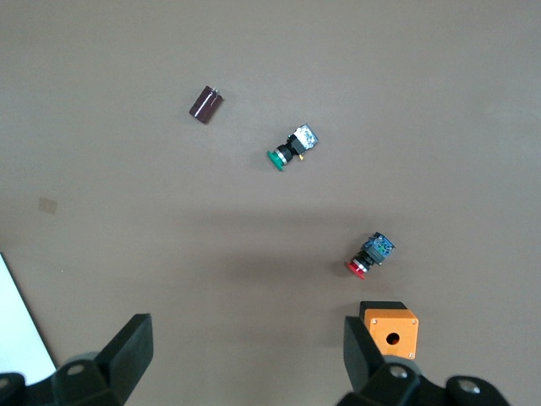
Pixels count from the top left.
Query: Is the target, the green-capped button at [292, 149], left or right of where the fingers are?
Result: Right.
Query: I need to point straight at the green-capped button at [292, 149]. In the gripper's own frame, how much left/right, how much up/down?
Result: 5 cm to the right; 10 cm up.
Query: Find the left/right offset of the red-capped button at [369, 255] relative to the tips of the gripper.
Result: 17 cm to the right.
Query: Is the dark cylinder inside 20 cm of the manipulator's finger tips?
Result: Nope.
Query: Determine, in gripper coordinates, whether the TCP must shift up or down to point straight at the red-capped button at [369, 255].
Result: Down.
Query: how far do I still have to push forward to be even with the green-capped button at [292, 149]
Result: 36 cm.
